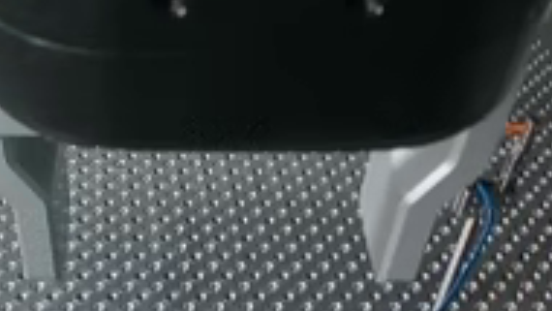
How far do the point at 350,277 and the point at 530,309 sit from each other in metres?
0.121

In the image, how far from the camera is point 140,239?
2.054ft

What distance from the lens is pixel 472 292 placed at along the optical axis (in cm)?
63.0

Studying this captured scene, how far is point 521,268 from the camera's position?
25.96 inches

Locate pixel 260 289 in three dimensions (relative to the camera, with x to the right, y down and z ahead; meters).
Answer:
(-0.011, 0.091, 0.601)

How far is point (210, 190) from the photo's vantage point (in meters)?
0.684

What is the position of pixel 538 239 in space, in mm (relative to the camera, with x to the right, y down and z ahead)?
(194, 64, 690)

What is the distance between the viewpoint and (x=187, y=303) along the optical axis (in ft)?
1.905

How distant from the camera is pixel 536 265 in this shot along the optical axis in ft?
2.178

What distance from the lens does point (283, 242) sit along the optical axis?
0.644 m

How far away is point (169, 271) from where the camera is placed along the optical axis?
0.602 m

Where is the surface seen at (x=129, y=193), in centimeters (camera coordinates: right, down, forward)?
(-11.2, 2.9, 66.7)

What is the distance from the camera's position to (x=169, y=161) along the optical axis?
2.320 feet
